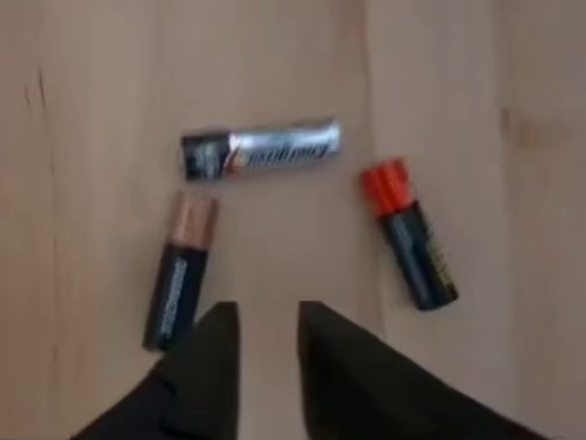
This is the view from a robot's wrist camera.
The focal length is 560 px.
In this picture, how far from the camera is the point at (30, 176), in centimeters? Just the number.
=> 16
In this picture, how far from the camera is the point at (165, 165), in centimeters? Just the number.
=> 17
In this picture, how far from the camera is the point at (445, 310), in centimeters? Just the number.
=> 19
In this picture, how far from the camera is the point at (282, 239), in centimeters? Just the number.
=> 18
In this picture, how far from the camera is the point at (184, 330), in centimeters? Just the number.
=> 16
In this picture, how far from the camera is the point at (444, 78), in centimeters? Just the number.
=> 20
